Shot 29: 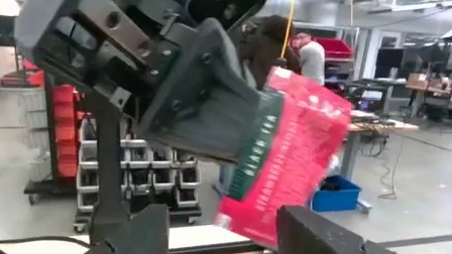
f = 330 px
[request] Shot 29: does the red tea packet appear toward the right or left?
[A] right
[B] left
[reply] [A]
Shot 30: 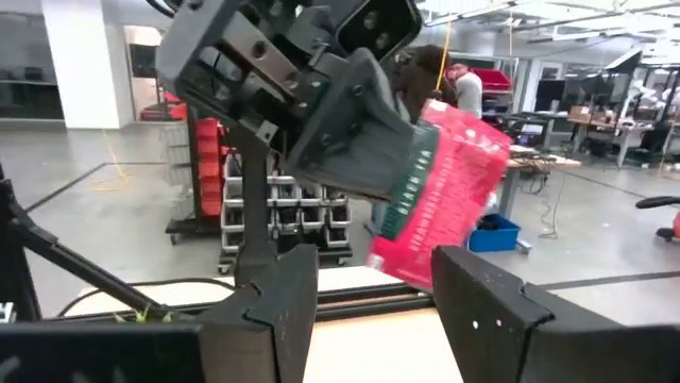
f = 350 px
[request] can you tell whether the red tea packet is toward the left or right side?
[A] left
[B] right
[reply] [B]
